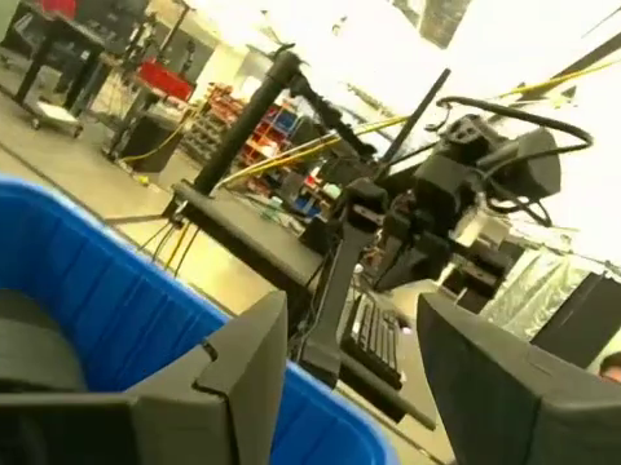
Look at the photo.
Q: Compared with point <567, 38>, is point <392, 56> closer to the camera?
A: nope
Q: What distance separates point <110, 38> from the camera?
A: about 4.23m
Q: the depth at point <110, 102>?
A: about 4.36m
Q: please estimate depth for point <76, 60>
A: about 4.13m
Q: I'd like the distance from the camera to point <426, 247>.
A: about 0.42m
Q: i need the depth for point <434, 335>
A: about 0.09m
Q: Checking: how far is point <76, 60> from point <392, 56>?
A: about 3.06m
